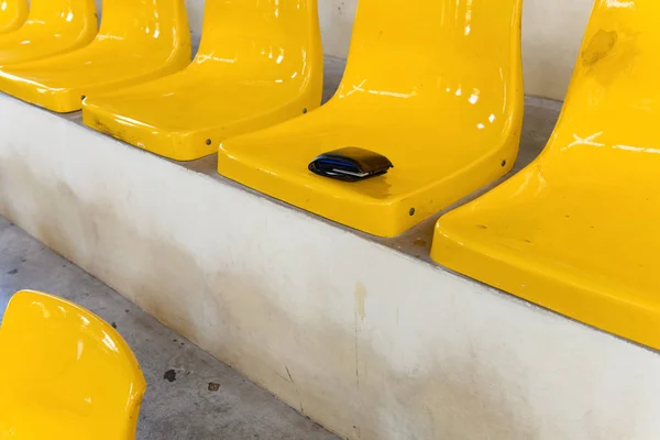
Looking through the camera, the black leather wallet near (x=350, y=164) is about 4 ft away.
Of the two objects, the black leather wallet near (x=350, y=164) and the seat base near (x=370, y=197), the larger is the seat base.
